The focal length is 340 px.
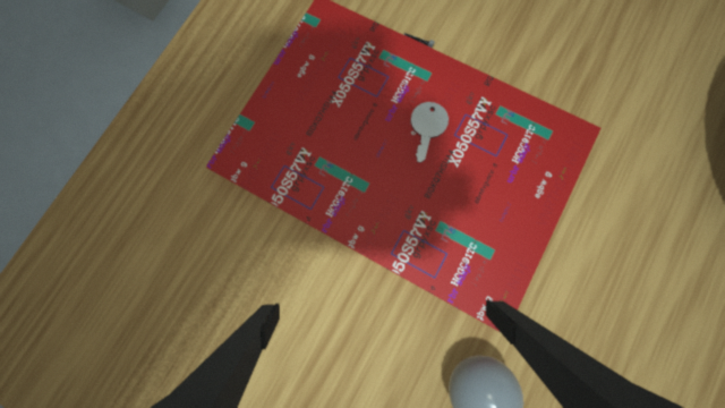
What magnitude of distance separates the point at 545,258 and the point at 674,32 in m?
0.214

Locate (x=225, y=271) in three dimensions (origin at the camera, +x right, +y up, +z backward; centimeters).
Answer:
(-9.9, -4.9, -24.6)

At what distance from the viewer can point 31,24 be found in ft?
4.390

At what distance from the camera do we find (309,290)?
0.242 metres

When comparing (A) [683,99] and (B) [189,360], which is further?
(A) [683,99]

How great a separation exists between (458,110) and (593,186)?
11.4 cm

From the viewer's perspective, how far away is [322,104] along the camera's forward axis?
0.846ft

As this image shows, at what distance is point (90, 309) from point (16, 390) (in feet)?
0.228

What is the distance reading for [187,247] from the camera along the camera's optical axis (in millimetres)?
250

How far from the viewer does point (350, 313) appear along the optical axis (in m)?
0.239

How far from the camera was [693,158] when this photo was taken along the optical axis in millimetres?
252

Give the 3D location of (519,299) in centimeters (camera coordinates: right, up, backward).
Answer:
(10.5, -6.4, -22.9)

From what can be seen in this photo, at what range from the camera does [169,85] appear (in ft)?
0.900

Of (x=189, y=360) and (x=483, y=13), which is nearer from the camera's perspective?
(x=189, y=360)

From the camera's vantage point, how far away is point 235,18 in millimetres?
284

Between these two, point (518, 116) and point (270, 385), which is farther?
point (518, 116)

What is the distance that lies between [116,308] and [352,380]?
0.176m
